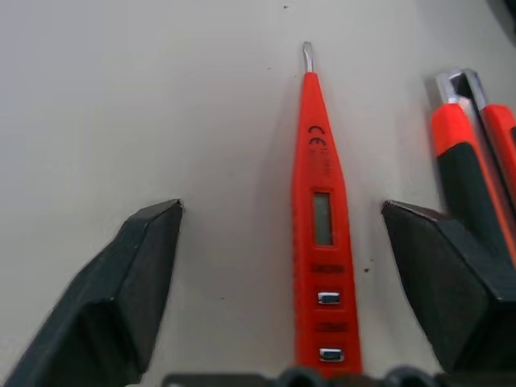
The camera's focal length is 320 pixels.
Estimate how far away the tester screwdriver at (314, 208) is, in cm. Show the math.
True span ≈ 1.7 cm
Edges: (292, 211), (347, 206)
Span in the image = √((347 - 292)² + (211 - 206)²) = 55 px
Depth = focal length × true span / span in the image = 320 × 1.7 / 55 = 9.9 cm
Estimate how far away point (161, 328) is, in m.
0.088
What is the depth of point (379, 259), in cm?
9.9
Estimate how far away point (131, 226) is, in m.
0.074
